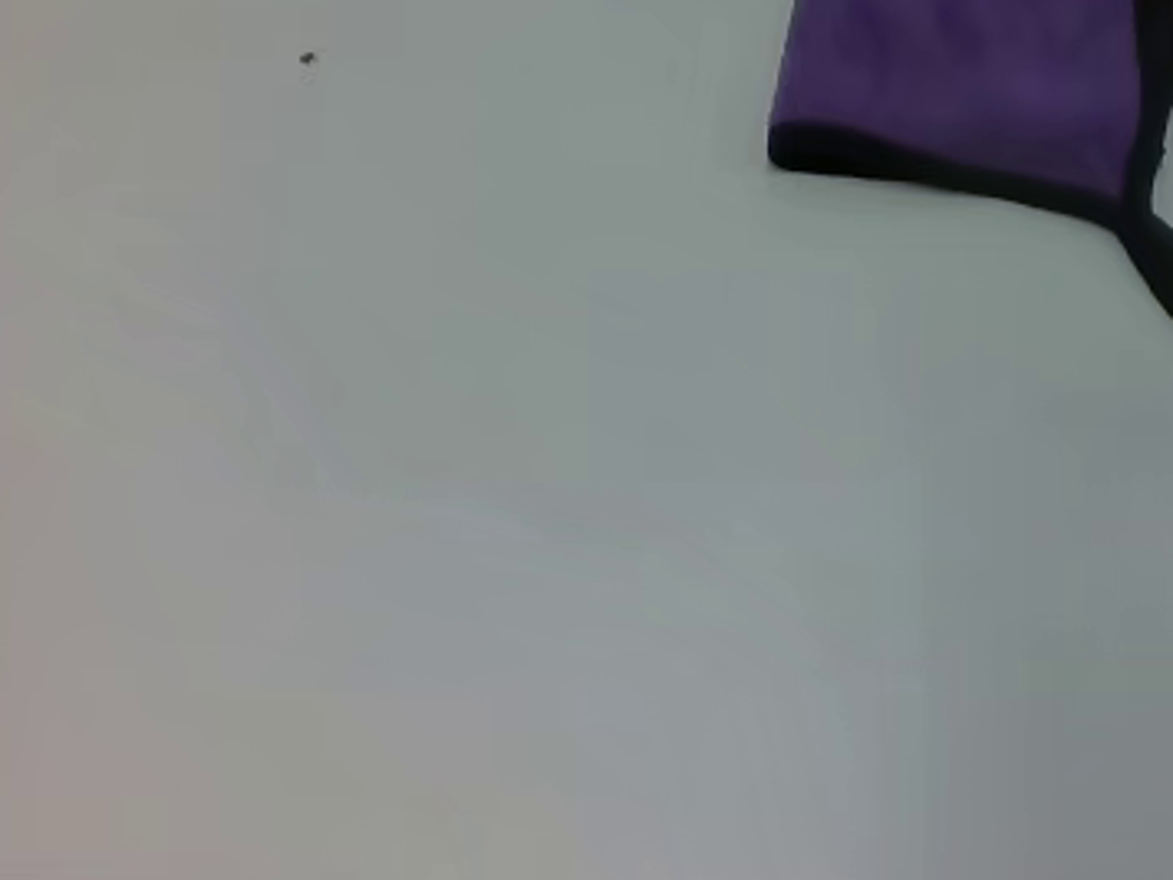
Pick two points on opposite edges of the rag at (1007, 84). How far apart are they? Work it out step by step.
True size ≈ 11.2 cm
Edge pixels: (785, 45), (1171, 114)
Apparent size = √((1171 - 785)² + (114 - 45)²) = 392 px
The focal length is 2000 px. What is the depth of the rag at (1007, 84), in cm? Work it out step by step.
Distance from the camera = focal length · true size / apparent size = 2000 · 11.2 / 392 = 57.1 cm
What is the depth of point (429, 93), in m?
0.585
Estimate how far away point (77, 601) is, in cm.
49.5
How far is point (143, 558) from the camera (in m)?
0.501
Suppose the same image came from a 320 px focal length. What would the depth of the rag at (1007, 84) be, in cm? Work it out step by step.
Distance from the camera = focal length · true size / apparent size = 320 · 11.2 / 392 = 9.1 cm
